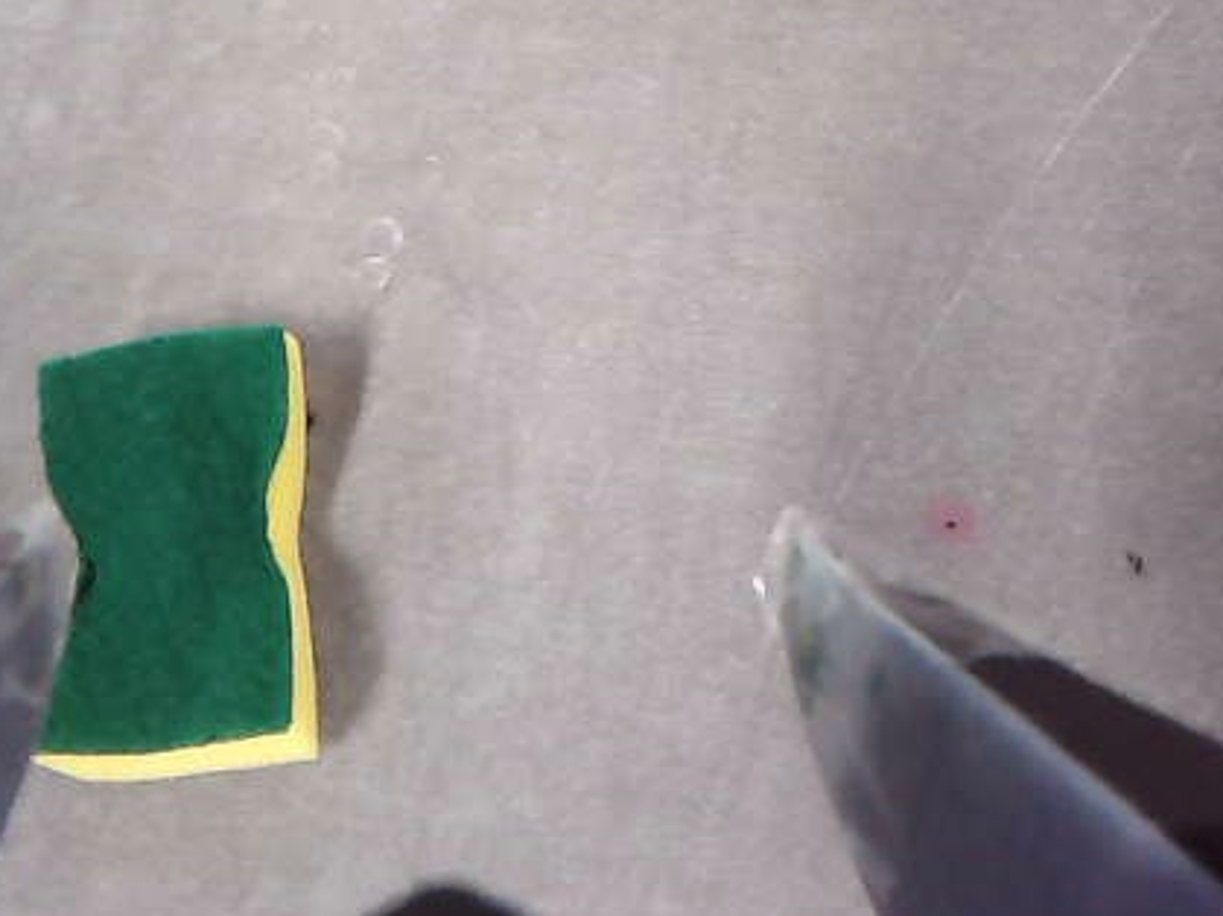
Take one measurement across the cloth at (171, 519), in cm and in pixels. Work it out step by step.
True size ≈ 10.2 cm
Opposite edges: (166, 336), (179, 776)
Size in pixels = √((179 - 166)² + (776 - 336)²) = 440 px
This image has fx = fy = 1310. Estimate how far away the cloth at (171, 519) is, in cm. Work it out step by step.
Distance from the camera = focal length × true size / size in pixels = 1310 × 10.2 / 440 = 30.4 cm
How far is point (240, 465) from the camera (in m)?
0.31
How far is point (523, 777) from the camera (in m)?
0.30
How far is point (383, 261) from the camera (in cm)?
36.3
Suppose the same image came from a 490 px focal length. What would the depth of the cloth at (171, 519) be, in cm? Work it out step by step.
Distance from the camera = focal length × true size / size in pixels = 490 × 10.2 / 440 = 11.4 cm
